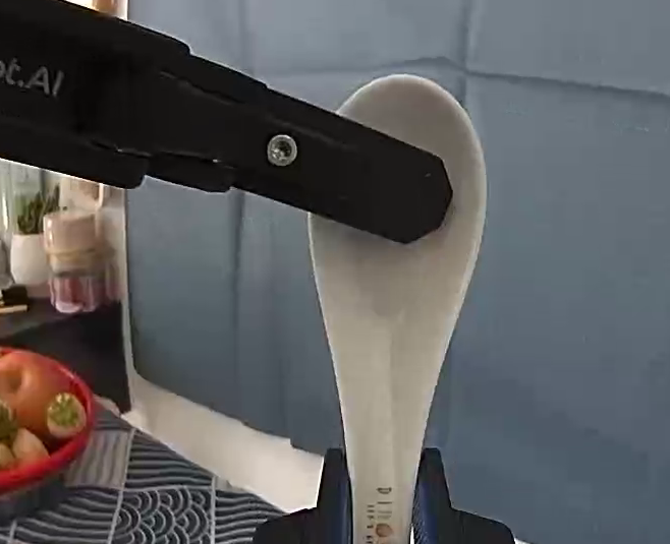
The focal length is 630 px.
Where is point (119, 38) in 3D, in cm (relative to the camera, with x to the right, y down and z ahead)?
(-2.5, -2.7, 6.5)

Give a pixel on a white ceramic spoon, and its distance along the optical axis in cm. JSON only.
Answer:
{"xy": [387, 349], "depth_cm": 11.8}

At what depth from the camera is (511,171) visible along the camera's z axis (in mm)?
355

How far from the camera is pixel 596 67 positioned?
31.2cm

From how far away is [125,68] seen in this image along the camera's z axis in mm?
67

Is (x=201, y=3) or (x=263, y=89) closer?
(x=263, y=89)

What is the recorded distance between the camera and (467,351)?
396mm

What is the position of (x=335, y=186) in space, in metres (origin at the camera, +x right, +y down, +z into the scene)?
(0.000, -0.015, 0.107)

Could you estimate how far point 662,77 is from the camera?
0.953ft

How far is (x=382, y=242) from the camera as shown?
0.120m

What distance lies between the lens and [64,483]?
430 mm

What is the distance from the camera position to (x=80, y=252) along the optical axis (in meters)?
0.616

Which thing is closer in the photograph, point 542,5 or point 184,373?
point 542,5

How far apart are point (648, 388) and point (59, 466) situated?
0.378 m

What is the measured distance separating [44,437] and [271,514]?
173 mm

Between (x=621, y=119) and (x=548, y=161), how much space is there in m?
0.050

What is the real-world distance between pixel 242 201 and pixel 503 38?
0.249 meters
